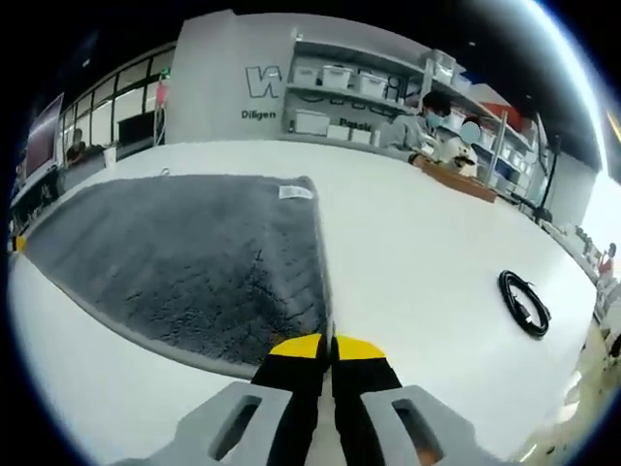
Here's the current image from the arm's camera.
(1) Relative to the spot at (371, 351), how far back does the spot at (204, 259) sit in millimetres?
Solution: 73
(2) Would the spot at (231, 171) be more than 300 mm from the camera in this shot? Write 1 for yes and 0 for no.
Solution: 1
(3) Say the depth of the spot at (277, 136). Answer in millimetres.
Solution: 1937
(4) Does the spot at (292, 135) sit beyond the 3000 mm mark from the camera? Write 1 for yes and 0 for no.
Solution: 0
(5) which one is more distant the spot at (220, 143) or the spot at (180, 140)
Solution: spot at (180, 140)
